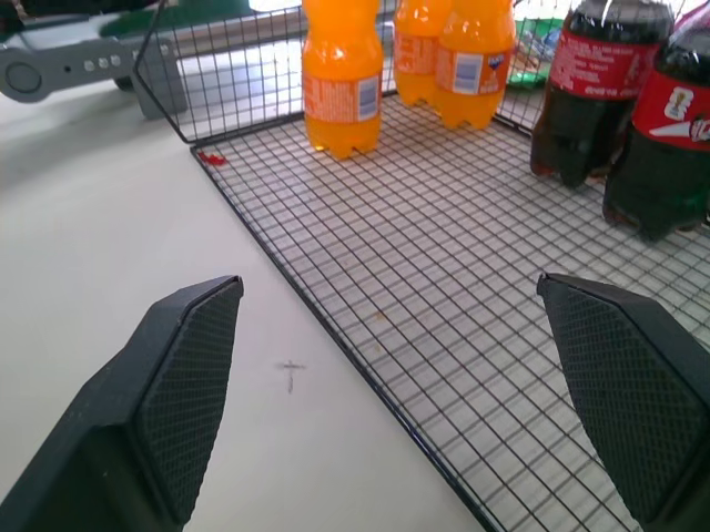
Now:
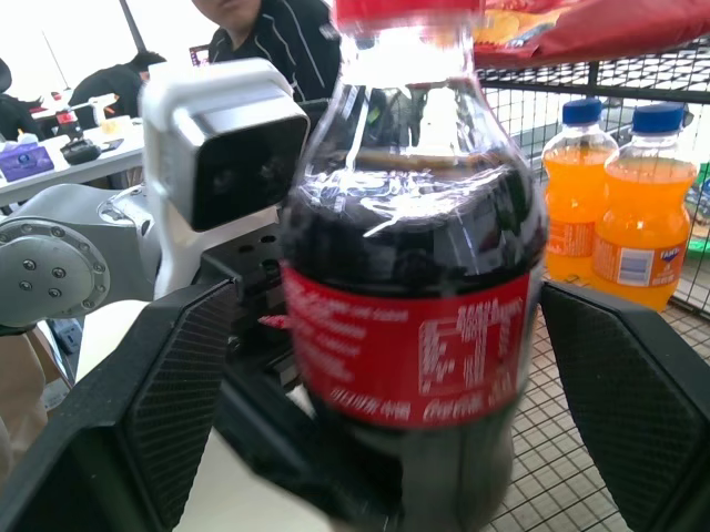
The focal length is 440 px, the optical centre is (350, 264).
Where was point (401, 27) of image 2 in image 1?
out of view
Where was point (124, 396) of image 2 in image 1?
on the gripper
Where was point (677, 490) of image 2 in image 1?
on the gripper
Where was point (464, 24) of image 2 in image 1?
out of view
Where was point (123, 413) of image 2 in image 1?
on the gripper
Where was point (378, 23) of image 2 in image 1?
out of view
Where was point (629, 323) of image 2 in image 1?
on the gripper
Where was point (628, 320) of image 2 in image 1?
on the gripper
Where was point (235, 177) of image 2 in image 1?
out of view
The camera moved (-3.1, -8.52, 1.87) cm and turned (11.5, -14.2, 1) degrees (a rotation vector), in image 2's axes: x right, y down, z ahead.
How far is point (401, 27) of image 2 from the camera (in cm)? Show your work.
Match in image 1: out of view, so can't triangulate
Depth by eye ≈ 7.1 cm
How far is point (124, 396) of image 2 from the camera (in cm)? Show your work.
Match in image 1: it moves with the camera, so can't triangulate
Depth by eye ≈ 5.8 cm
